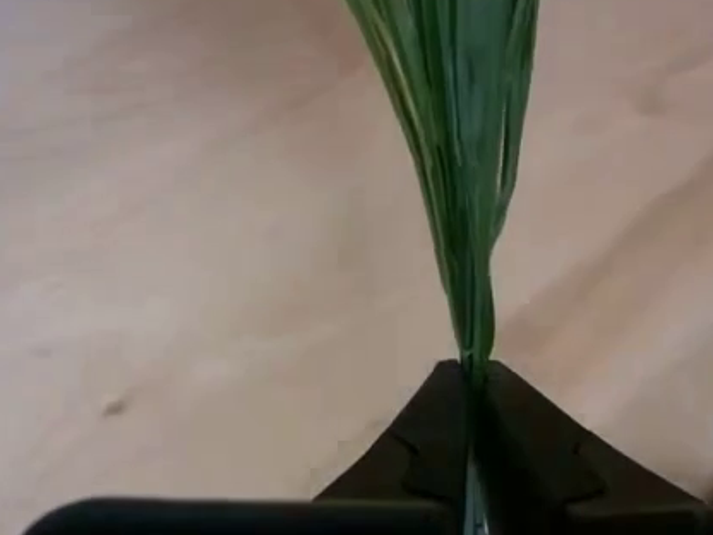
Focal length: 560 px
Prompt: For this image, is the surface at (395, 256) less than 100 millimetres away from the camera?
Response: No.

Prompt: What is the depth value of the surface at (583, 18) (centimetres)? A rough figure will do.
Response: 20 centimetres.

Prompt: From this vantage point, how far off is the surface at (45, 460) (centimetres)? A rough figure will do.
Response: 16 centimetres.

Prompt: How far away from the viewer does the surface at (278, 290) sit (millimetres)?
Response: 172 millimetres.

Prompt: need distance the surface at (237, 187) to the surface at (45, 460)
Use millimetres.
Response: 94 millimetres.

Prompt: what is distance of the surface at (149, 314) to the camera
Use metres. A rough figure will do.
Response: 0.17 metres.

